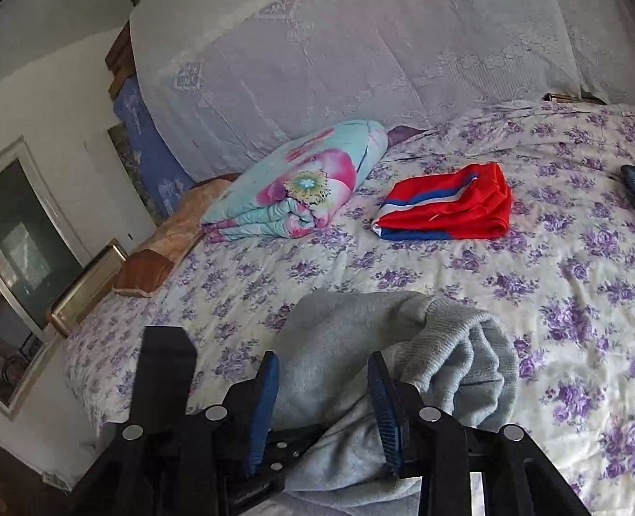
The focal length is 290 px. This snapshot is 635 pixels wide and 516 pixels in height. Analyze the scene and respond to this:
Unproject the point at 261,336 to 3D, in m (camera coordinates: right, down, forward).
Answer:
(-0.077, 0.106, 0.378)

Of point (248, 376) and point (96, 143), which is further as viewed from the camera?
point (96, 143)

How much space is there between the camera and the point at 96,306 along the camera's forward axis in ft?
2.68

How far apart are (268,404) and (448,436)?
2.41 inches

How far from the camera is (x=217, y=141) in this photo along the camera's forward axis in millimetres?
1008

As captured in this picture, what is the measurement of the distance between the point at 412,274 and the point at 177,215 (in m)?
0.83

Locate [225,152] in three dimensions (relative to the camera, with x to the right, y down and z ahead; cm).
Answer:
(-36.1, -42.2, 103.9)

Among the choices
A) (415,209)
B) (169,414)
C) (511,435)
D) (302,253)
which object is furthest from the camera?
(302,253)

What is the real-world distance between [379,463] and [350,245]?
1.273 feet

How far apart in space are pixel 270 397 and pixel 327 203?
48.2 cm

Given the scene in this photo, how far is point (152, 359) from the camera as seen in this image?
0.11m

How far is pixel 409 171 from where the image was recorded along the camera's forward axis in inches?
24.79

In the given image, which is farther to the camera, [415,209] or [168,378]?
[415,209]

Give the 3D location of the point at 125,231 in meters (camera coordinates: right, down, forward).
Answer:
(-1.172, -0.193, 1.469)

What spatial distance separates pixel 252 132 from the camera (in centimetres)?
94.3

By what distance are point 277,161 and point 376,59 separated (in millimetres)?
401

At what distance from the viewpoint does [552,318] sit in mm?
222

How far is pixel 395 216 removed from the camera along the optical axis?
444 millimetres

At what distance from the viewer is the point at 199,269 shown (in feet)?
2.19

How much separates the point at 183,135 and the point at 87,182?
2.594 feet

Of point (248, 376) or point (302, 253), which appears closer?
point (248, 376)

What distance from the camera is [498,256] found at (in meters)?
0.33

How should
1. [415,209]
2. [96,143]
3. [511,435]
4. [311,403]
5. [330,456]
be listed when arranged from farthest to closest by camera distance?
[96,143] > [415,209] > [311,403] > [330,456] > [511,435]
